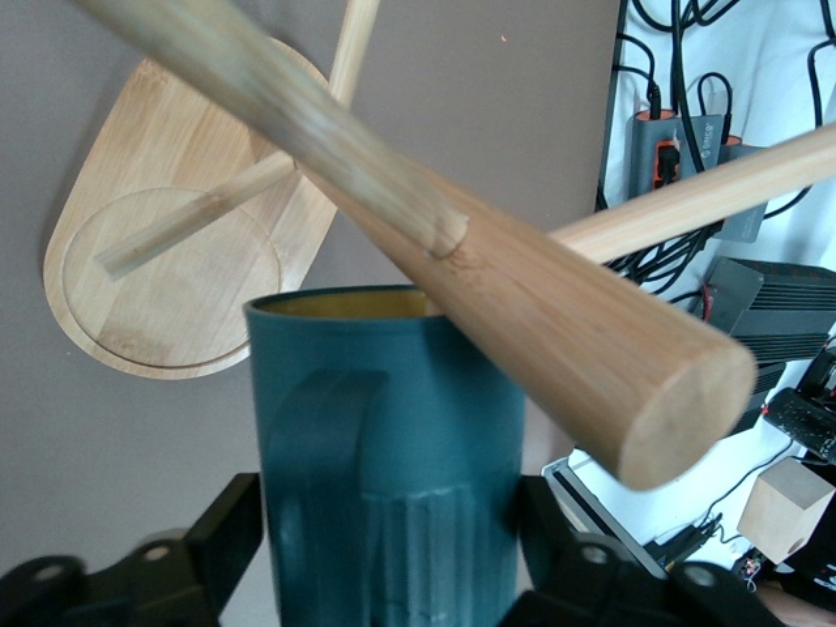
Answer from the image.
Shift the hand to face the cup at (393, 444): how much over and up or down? Right by 4 mm, up by 39 mm
